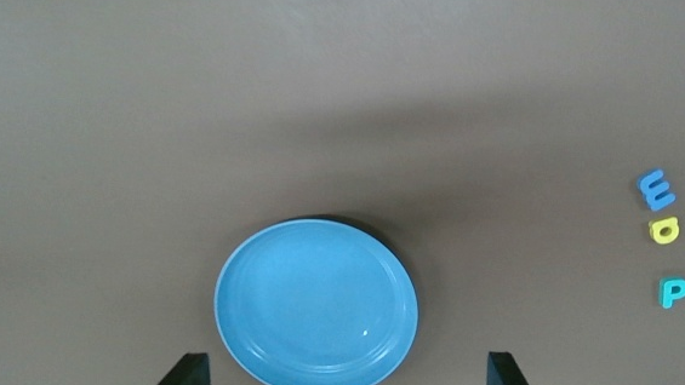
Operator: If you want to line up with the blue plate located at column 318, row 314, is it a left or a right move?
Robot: left
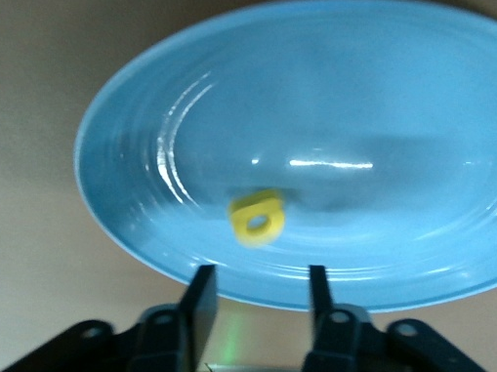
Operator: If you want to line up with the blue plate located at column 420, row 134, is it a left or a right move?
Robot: right
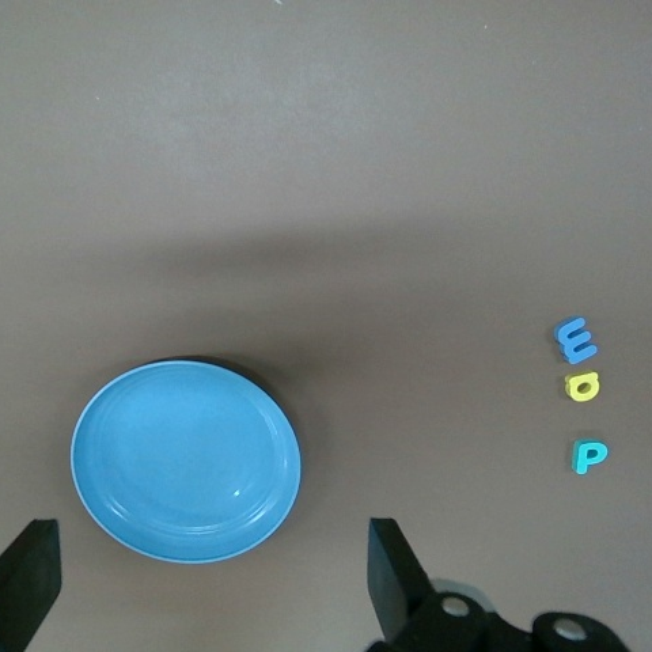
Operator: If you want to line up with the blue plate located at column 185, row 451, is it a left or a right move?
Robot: left
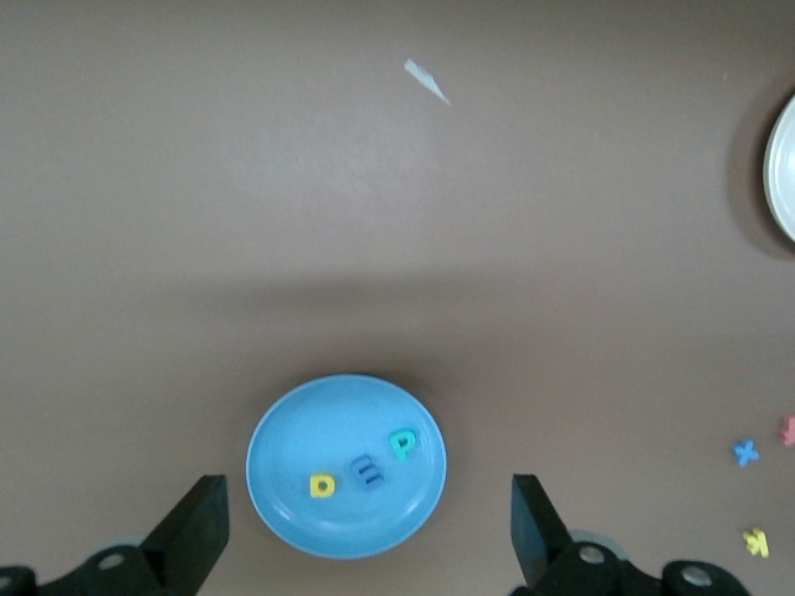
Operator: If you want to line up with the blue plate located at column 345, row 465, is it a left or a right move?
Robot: left
